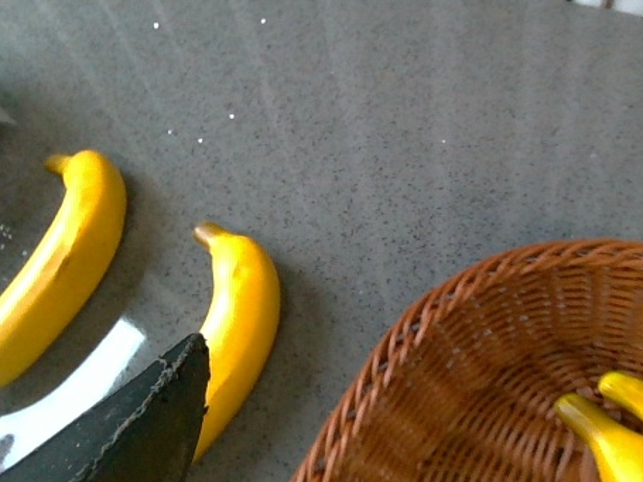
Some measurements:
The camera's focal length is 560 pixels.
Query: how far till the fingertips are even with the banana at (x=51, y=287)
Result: 0.201 m.
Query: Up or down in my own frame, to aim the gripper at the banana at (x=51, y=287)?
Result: Down.
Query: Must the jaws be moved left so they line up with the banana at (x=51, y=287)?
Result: Yes.
